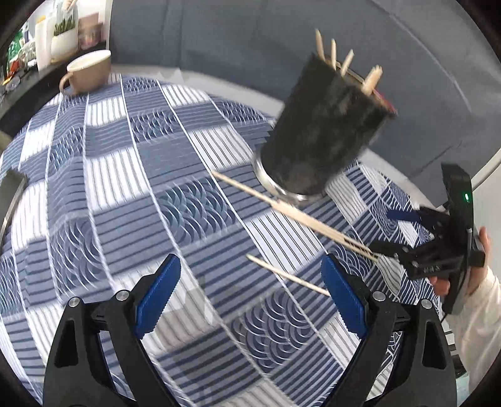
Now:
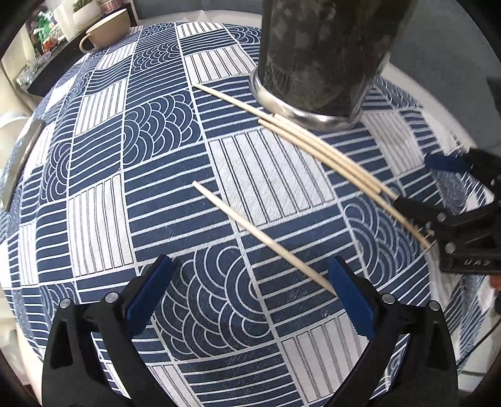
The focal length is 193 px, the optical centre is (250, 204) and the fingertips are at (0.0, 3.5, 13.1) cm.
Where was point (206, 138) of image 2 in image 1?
[242, 222]
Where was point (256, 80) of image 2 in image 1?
[259, 167]
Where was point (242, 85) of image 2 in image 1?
[250, 174]
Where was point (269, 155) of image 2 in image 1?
[284, 229]
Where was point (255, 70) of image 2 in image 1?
[254, 158]
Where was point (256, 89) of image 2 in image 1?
[259, 175]
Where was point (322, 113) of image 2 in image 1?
[306, 193]
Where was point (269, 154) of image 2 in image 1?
[284, 229]
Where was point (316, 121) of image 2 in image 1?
[303, 201]
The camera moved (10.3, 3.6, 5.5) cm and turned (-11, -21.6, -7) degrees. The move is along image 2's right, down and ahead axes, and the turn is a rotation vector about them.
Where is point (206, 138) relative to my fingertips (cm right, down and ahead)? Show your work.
In image 1: (242, 222)
Lens distortion: small
With the camera's turn undone = (242, 222) rotated by (11, 21.6, 7) degrees = (317, 188)
Disparity in x = 317 - 206 = 111 px
Pixels from centre = 317 - 250 = 67 px
Depth = (focal length * move right - pixels from centre * move ahead) / disparity = (193 * 10.3 - 67 * 5.5) / 111 = (1987.9 - 368.5) / 111 = 1619.4 / 111 = 14.6 cm
Right of the camera ≈ -3.5 cm
Down from the camera ≈ -5.3 cm
From the fingertips = (right, down, depth) - fingertips = (-3.5, -5.3, 14.6) - (0.0, 3.5, 13.1) = (-3.5, -8.8, 1.5) cm
Is that point where the fingertips would close? no
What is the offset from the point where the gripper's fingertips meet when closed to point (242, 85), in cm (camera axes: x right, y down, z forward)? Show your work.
In image 1: (250, 174)
Lens distortion: significant, but it mostly cancels in the depth
With the camera's turn undone = (250, 174) rotated by (11, 21.6, 7) degrees = (335, 135)
Disparity in x = 335 - 242 = 93 px
Pixels from centre = 335 - 250 = 85 px
Depth = (focal length * move right - pixels from centre * move ahead) / disparity = (193 * 10.3 - 85 * 5.5) / 93 = (1987.9 - 467.5) / 93 = 1520.4 / 93 = 16.3 cm
Right of the camera ≈ -0.7 cm
Down from the camera ≈ -11.6 cm
From the fingertips = (right, down, depth) - fingertips = (-0.7, -11.6, 16.3) - (0.0, 3.5, 13.1) = (-0.7, -15.1, 3.2) cm
Is that point where the fingertips would close? no
